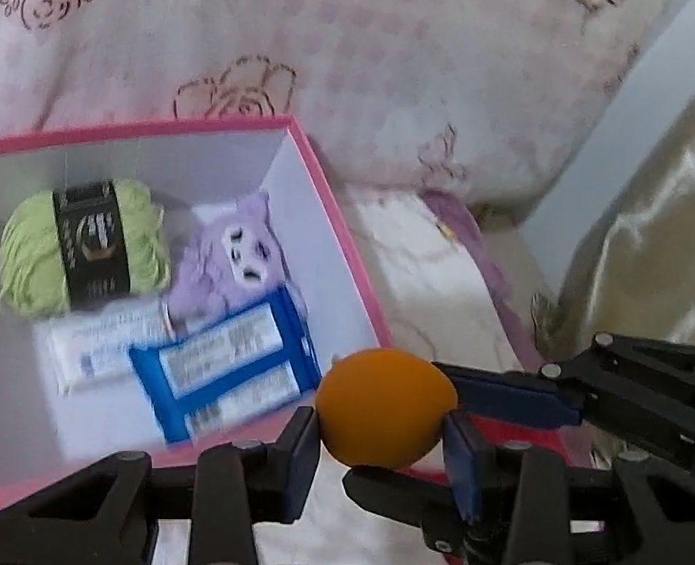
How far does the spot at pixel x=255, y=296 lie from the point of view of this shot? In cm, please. 39.2 centimeters.
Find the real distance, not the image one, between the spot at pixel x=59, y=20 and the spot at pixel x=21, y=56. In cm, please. 3.4 centimeters.
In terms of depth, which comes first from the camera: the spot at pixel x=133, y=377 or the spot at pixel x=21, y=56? The spot at pixel x=21, y=56.
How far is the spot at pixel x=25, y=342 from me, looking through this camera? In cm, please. 33.2 centimeters.
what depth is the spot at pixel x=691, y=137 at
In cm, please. 56.9 centimeters.
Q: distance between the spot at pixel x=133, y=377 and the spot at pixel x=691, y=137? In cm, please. 67.2 centimeters.
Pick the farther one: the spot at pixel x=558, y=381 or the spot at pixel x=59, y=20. The spot at pixel x=59, y=20.
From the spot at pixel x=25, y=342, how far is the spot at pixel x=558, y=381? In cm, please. 33.9 centimeters.
